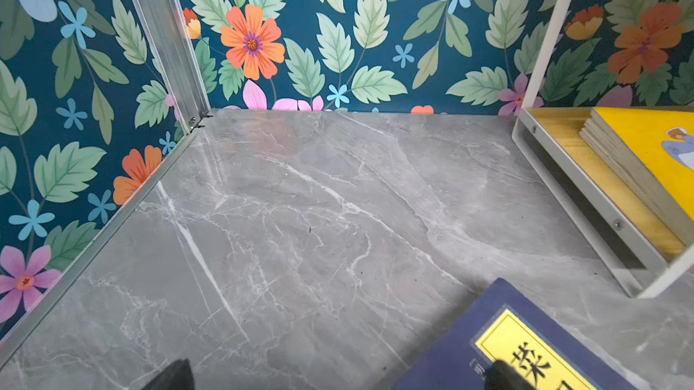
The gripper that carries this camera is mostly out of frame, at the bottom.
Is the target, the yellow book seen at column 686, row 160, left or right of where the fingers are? Right
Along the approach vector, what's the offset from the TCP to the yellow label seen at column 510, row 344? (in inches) 2.1 inches
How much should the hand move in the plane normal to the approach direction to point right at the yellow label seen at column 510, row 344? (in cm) 9.6 centimetres to the right, then 5.0 centimetres down
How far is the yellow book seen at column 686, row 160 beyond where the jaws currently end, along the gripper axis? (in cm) 14.7 centimetres
